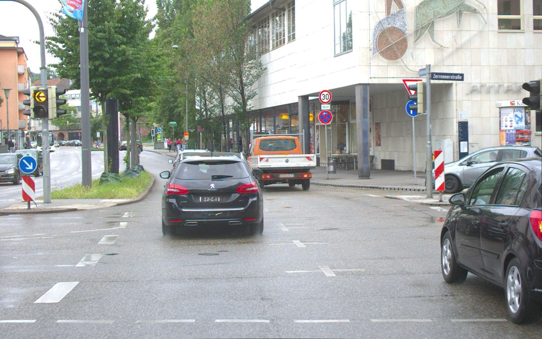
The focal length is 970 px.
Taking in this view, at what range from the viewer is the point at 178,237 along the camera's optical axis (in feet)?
52.7

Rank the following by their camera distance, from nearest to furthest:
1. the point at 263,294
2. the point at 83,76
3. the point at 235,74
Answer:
the point at 263,294, the point at 83,76, the point at 235,74

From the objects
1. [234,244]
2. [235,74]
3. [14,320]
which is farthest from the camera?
[235,74]

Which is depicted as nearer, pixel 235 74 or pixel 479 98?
pixel 479 98

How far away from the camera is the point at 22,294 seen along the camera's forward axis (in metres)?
10.6

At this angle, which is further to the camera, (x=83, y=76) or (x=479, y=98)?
(x=479, y=98)

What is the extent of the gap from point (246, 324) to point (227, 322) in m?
0.19

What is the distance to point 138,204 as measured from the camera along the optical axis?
26480 mm

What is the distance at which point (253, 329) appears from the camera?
334 inches

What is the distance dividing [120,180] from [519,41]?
58.2 feet

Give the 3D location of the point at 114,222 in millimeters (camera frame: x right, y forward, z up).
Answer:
(-3295, 20640, -1198)

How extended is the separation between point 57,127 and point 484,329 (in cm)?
1914

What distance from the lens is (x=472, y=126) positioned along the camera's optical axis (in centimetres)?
3762

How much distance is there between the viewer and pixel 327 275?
470 inches

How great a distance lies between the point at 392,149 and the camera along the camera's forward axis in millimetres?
48053

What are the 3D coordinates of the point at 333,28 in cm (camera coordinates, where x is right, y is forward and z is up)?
(289, 4322, 608)

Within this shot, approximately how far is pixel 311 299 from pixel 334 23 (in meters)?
33.9

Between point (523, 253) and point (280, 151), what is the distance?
26.8 m

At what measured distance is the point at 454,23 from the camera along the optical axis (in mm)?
39144

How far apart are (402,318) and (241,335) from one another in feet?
5.63

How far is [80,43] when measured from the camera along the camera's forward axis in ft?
104

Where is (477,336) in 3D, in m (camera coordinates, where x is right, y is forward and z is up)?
(1.75, 8.11, -1.42)

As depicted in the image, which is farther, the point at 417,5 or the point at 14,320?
the point at 417,5
